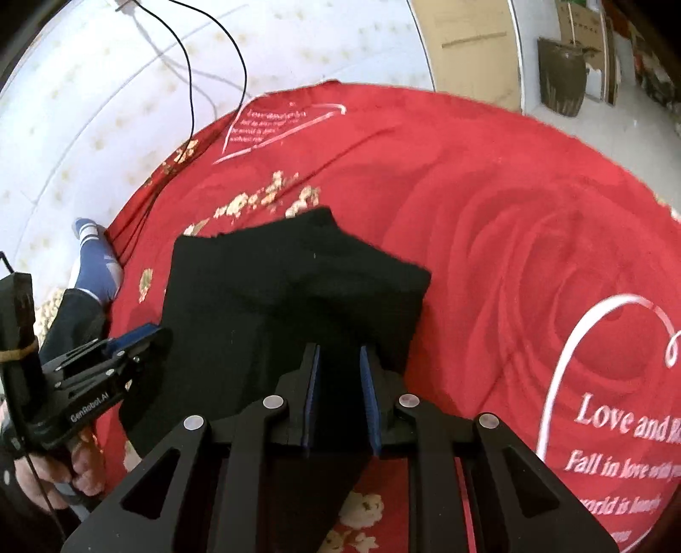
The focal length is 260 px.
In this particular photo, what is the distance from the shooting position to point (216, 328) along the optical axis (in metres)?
0.162

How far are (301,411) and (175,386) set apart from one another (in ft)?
0.479

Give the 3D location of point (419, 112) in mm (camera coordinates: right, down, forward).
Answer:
(99, -212, 259)

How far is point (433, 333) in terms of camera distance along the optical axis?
13.0cm

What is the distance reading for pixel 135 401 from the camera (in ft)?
0.552

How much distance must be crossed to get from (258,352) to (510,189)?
0.201m

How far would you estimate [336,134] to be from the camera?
0.266 m

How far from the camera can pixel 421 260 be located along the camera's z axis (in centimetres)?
15.2

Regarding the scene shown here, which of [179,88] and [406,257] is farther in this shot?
[179,88]

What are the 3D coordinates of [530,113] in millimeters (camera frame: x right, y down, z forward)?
(1179, -1059, 1011)

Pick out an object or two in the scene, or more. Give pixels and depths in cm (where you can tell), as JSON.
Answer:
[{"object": "pants", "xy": [273, 289], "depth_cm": 15.1}, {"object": "white padded headboard", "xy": [85, 128]}, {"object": "red bedspread", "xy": [490, 204], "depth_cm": 14.9}]

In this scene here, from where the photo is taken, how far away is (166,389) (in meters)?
0.162

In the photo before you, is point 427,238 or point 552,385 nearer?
point 552,385

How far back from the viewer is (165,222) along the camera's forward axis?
33.2 cm

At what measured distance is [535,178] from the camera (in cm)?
14.7

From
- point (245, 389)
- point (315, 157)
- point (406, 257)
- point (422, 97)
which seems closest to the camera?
point (245, 389)

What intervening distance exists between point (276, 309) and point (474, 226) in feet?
0.433

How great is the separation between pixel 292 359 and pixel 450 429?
0.291 feet
